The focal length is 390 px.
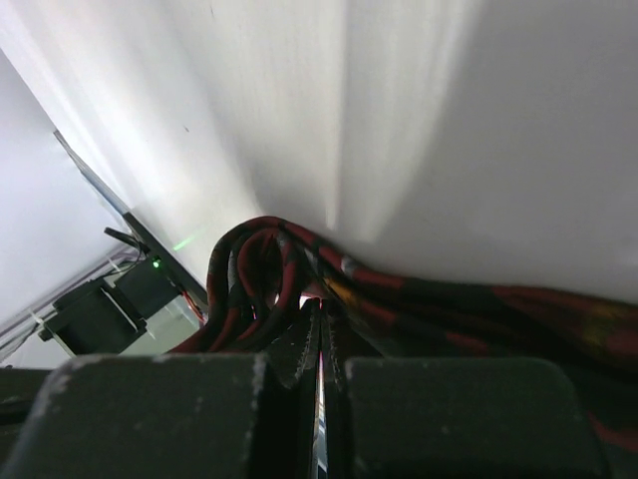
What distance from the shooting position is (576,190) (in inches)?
2.45

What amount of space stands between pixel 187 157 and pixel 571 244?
0.177 meters

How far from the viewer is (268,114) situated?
11.6cm

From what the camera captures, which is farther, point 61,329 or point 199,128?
point 61,329

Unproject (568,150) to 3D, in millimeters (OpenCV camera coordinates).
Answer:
(39, -17, 59)

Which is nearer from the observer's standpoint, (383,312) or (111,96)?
(383,312)

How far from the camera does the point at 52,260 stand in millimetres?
706

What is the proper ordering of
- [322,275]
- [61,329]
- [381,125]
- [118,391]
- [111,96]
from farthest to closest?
[61,329] → [111,96] → [322,275] → [381,125] → [118,391]

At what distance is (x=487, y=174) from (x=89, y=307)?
0.461m

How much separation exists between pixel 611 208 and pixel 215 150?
14.3 centimetres

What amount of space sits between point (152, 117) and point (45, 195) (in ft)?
1.838

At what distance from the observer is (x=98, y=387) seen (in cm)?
3.7

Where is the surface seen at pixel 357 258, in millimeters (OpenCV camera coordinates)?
(13, 1, 137)

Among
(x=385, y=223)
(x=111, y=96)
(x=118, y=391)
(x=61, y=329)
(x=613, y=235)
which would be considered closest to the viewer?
(x=118, y=391)

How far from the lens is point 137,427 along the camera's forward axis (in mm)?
35

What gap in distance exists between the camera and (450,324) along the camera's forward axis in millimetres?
112

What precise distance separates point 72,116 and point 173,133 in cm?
25.9

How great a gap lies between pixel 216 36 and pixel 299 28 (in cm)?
3.8

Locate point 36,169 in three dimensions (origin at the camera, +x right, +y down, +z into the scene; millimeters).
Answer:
(-437, -139, 590)

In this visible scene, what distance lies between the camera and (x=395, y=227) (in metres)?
0.108

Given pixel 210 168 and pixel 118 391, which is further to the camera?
pixel 210 168

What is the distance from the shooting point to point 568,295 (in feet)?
0.253

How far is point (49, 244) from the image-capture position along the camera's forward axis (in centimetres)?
68.2
